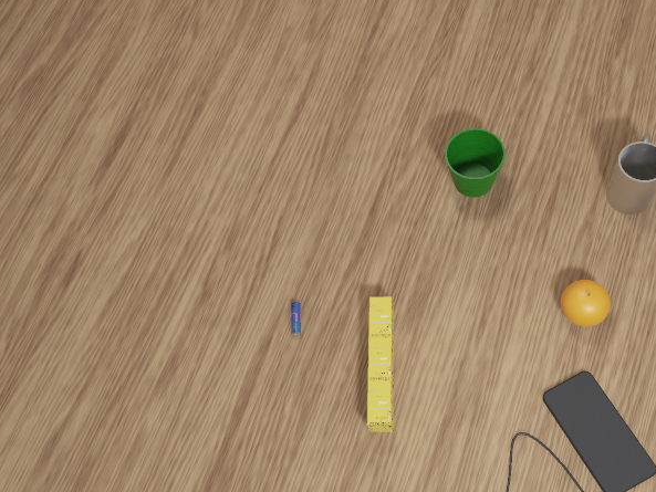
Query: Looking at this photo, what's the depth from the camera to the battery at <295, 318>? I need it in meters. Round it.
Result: 1.2 metres
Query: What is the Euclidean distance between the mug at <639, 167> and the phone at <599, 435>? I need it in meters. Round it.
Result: 0.4 metres
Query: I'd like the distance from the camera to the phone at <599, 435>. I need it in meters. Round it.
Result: 1.1 metres
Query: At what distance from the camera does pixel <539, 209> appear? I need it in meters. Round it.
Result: 1.2 metres
